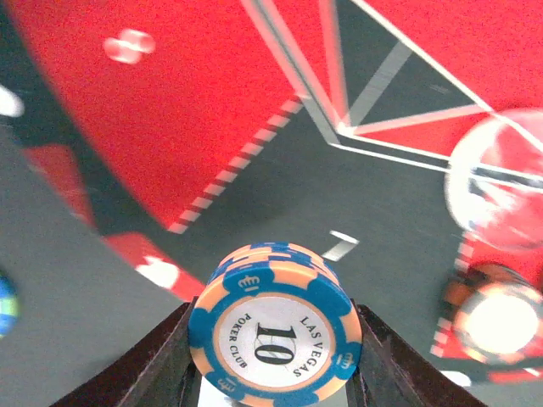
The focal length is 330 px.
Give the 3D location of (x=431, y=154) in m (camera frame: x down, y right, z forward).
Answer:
(-0.022, 0.067, 0.140)

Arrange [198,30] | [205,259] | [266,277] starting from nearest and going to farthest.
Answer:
1. [266,277]
2. [198,30]
3. [205,259]

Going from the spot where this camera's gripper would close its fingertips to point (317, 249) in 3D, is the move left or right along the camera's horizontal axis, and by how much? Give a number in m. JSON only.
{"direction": "right", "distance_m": 0.019}

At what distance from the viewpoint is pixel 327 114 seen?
0.439ft

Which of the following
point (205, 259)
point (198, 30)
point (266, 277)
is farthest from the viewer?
point (205, 259)

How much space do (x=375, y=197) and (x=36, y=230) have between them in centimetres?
14.5

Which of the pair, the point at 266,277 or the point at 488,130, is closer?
the point at 266,277

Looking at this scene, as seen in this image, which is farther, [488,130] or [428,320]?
[428,320]

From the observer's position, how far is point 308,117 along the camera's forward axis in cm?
13.4

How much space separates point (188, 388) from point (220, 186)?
7.8 cm

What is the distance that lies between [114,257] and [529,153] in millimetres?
183

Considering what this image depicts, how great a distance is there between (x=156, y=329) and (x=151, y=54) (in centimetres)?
10.1

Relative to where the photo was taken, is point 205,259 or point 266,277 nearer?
point 266,277

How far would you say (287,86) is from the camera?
130 mm

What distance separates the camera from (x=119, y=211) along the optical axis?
13.8cm

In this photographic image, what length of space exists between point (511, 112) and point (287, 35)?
0.098 meters

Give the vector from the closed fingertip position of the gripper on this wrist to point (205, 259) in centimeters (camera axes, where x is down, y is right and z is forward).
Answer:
(-0.9, -3.0, 5.0)

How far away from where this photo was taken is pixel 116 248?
0.468 feet

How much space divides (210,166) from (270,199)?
28mm

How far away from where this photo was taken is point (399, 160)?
14.0 centimetres

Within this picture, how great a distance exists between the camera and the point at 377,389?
68 millimetres

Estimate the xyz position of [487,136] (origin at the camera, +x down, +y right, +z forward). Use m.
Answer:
(-0.029, 0.090, 0.138)

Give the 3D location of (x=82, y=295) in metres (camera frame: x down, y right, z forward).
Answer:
(0.040, -0.085, 0.148)

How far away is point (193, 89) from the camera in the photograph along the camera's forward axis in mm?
129

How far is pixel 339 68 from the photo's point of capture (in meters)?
0.130

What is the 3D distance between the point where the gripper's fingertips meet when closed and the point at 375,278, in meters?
0.073

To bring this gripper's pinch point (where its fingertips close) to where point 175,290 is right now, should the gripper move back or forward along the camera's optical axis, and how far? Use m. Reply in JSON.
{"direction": "forward", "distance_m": 0.052}
